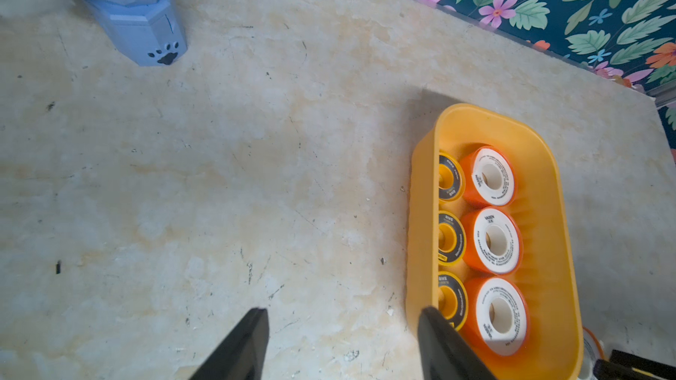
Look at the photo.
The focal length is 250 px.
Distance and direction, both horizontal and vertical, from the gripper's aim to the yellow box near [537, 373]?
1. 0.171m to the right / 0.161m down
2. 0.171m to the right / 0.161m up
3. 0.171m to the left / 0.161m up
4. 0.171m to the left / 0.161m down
1

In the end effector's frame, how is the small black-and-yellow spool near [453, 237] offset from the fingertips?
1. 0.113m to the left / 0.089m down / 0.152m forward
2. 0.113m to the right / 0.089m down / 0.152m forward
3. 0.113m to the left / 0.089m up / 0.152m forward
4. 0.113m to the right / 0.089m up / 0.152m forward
2

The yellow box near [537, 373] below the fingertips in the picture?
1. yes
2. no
1

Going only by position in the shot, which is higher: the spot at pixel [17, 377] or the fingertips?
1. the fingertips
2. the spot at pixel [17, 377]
1

